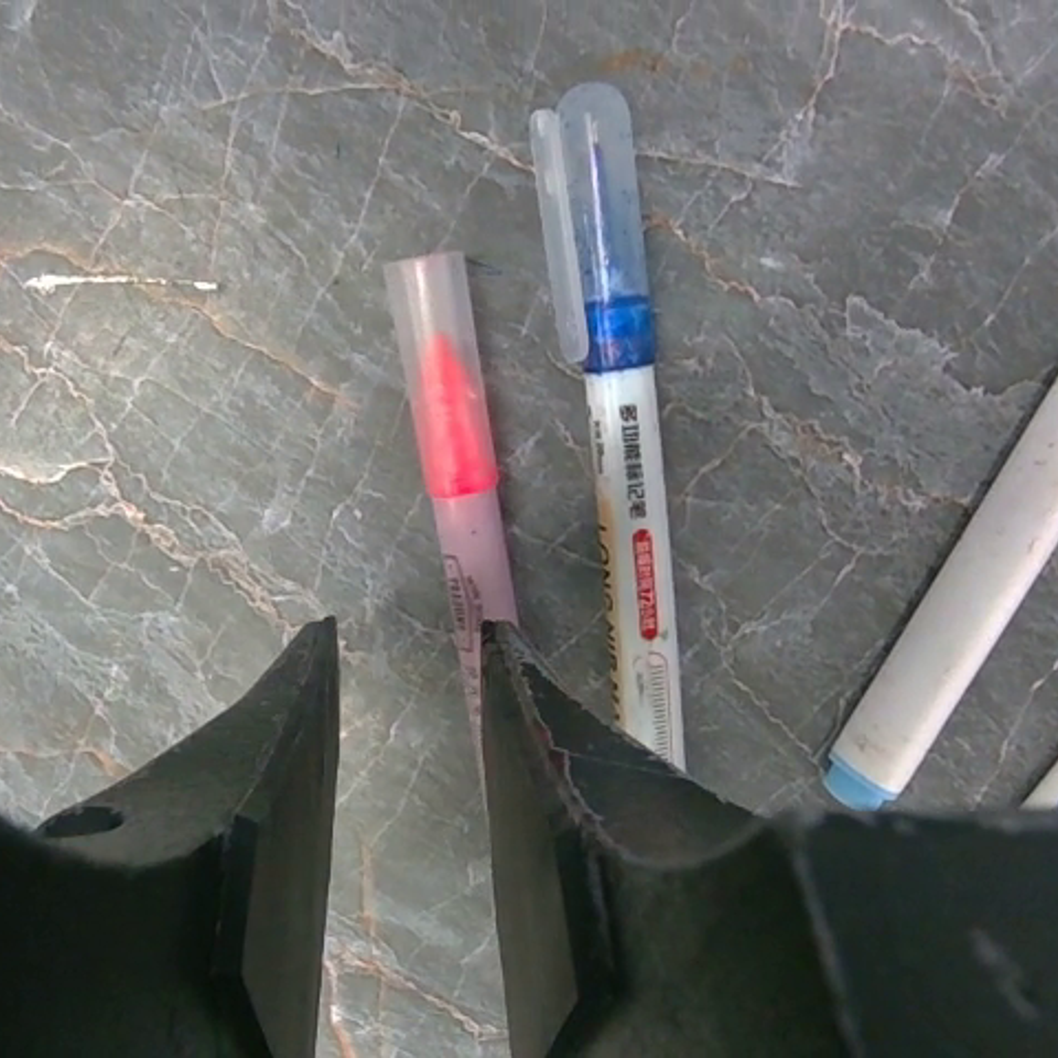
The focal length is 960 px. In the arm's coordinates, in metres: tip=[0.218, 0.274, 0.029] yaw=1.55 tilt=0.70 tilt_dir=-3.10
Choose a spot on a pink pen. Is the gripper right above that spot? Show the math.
Pink pen: at (457, 474)
Going straight down, the gripper lands at: (418, 602)
Offset right in the image ≈ 0.006 m
Offset up in the image ≈ 0.024 m
Image right, in the arm's axes = (cos(yaw), sin(yaw)) = (cos(1.55), sin(1.55)) = (0.021, 1.000)
Image up, in the arm's axes = (-sin(yaw), cos(yaw)) = (-1.000, 0.021)
Move = offset right × image right + offset up × image up = 0.006 × (0.021, 1.000) + 0.024 × (-1.000, 0.021) = (-0.024, 0.007) m
Goal = tip + move = (0.218, 0.274) + (-0.024, 0.007) = (0.194, 0.281) m
Length of the move = √((-0.024)² + 0.007²) = 0.025 m
Lined up (within 0.02 m)? 0.025 ≥ 0.02, so no
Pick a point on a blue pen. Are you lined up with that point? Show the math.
Blue pen: at (622, 419)
Going straight down, the gripper lands at: (418, 602)
Offset right in the image ≈ 0.033 m
Offset up in the image ≈ 0.034 m
Image right, in the arm's axes = (cos(yaw), sin(yaw)) = (cos(1.55), sin(1.55)) = (0.021, 1.000)
Image up, in the arm's axes = (-sin(yaw), cos(yaw)) = (-1.000, 0.021)
Move = offset right × image right + offset up × image up = 0.033 × (0.021, 1.000) + 0.034 × (-1.000, 0.021) = (-0.033, 0.034) m
Goal = tip + move = (0.218, 0.274) + (-0.033, 0.034) = (0.185, 0.308) m
Length of the move = √((-0.033)² + 0.034²) = 0.047 m
Lined up (within 0.02 m)? 0.047 ≥ 0.02, so no
